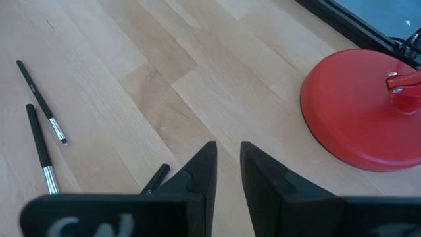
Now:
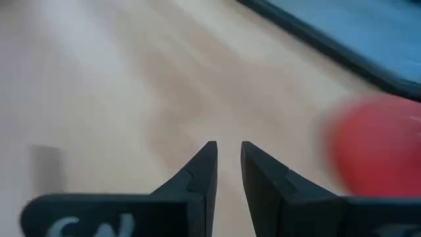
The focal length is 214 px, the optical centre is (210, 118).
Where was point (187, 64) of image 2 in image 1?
[175, 23]
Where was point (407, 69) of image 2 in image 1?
[398, 25]
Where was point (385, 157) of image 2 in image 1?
[362, 110]
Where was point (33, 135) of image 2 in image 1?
[25, 98]
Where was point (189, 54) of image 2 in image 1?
[176, 12]
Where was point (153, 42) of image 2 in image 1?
out of view
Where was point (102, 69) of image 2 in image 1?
[87, 29]
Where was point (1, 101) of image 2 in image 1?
out of view
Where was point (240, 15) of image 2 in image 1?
out of view
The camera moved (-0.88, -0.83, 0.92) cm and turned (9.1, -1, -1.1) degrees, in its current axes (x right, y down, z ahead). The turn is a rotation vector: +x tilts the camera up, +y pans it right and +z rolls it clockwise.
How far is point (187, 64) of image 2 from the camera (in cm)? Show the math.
Same point in image 1: (175, 23)
Lens distortion: small
Corrected for the turn = (175, 23) rotated by (-9.1, 1, 1.1) degrees = (182, 61)
Shift in x = 182 - 187 = -5 px, too small to triangulate
Depth by eye ≈ 31.8 cm
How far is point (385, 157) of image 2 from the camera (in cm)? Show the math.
Same point in image 1: (362, 110)
Lens distortion: small
Corrected for the turn = (362, 110) rotated by (-9.1, 1, 1.1) degrees = (369, 147)
Shift in x = 369 - 385 = -16 px
Pixels from centre = 369 - 210 = 159 px
Depth = (focal length × move right - pixels from centre × move ahead) / shift = (214 × (-0.88) - 159 × 0.92) / (-16) = (-188.32 - 146.28) / (-16) = -334.6 / (-16) = 20.9 cm
